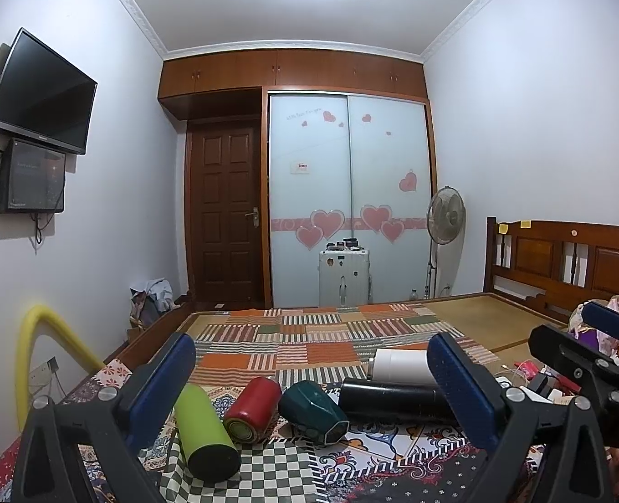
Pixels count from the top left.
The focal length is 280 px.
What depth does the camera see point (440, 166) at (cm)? around 228.7 cm
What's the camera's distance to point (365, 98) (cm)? around 226.3 cm
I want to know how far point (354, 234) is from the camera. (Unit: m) around 2.389 m
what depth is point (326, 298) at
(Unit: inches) around 81.2 in
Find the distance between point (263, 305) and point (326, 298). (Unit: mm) around 915 mm
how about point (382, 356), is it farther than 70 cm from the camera no
